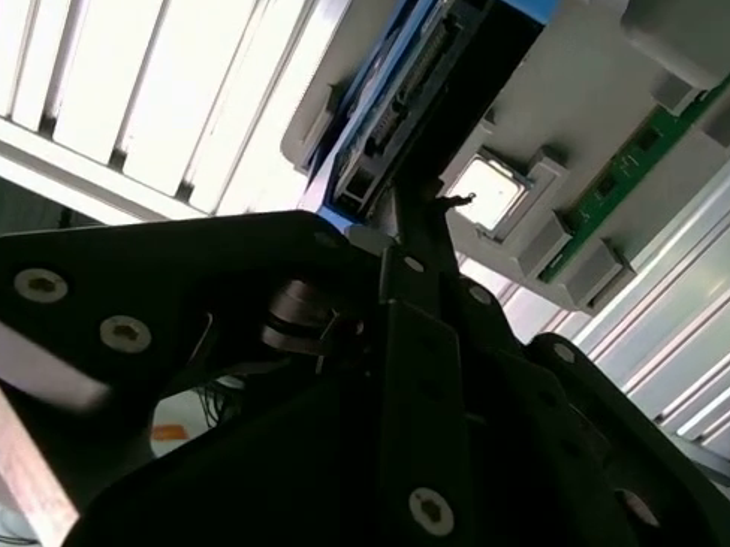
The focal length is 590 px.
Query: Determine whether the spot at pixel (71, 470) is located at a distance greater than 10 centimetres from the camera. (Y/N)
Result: N
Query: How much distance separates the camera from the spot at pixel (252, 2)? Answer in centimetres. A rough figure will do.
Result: Around 28 centimetres.
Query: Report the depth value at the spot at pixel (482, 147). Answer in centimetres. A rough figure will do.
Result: I'd estimate 31 centimetres.
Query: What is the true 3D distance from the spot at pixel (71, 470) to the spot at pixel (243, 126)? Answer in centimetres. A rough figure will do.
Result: I get 27 centimetres.
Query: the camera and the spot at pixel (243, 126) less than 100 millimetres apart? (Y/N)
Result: N
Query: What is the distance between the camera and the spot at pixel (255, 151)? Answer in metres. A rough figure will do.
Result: Roughly 0.32 metres from the viewpoint.
